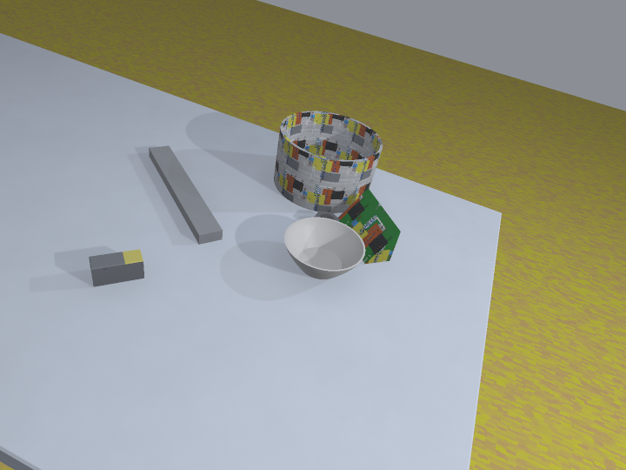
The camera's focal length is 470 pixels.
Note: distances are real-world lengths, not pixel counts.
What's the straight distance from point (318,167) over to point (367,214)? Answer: 9 centimetres
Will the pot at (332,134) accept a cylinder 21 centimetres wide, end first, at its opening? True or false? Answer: False
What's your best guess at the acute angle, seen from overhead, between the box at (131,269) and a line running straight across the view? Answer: 25°
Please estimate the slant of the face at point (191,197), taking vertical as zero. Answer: 90°
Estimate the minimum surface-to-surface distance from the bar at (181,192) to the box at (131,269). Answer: 7 centimetres
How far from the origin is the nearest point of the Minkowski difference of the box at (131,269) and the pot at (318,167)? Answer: 24 centimetres
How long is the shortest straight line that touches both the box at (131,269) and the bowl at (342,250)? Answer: 16 centimetres
